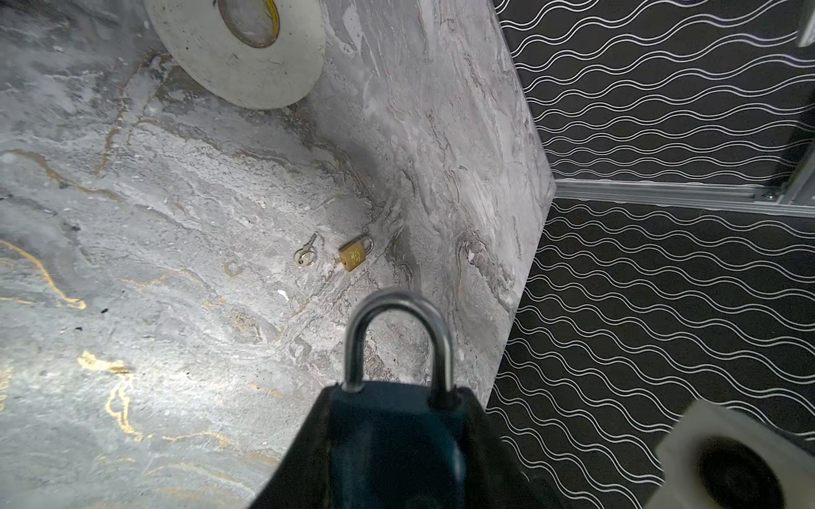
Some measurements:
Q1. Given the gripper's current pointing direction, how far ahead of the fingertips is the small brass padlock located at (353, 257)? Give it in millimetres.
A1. 202 millimetres

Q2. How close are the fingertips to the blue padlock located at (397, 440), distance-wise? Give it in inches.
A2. 1.0 inches

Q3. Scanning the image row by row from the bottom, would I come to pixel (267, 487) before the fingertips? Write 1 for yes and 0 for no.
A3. 1

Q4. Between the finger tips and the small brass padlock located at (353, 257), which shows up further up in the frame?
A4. the small brass padlock located at (353, 257)

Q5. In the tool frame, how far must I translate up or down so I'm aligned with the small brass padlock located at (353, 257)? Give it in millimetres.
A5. 65 millimetres down

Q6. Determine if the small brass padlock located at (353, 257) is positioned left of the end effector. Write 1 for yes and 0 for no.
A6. 1

